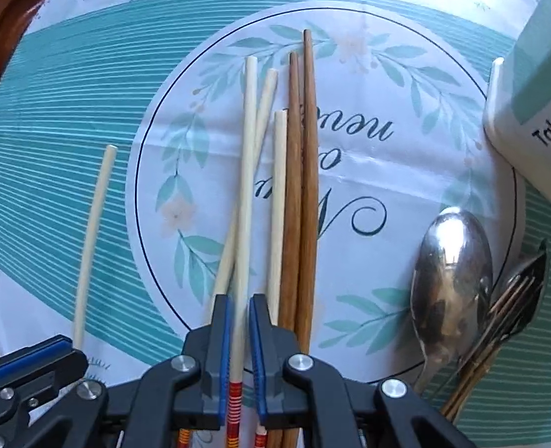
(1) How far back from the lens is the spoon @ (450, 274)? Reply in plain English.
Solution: The depth is 110 millimetres.
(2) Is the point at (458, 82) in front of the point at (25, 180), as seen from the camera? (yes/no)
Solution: yes
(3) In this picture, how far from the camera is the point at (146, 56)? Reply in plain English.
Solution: Its depth is about 160 millimetres.
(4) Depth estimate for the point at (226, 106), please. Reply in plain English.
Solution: 145 millimetres or so.
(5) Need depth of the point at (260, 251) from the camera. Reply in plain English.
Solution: The point at (260, 251) sits about 134 millimetres away.
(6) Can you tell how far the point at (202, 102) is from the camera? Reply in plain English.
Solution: It's about 147 millimetres away.
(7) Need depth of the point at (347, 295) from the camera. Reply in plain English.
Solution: Depth: 125 millimetres.
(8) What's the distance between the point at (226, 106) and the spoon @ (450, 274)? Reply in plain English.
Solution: That's roughly 130 millimetres.
